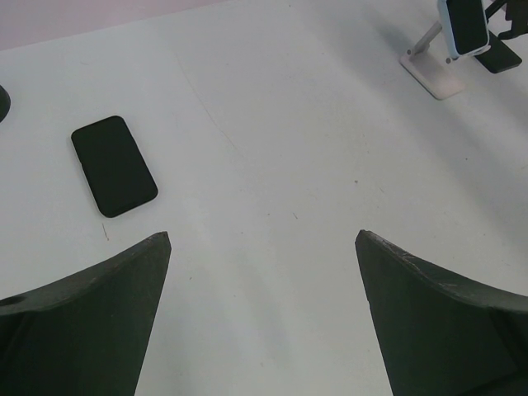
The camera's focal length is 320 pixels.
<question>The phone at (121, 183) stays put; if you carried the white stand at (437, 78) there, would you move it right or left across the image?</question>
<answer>left</answer>
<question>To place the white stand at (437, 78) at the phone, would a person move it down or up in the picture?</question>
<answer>down</answer>
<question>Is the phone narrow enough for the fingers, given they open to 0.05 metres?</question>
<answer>no</answer>
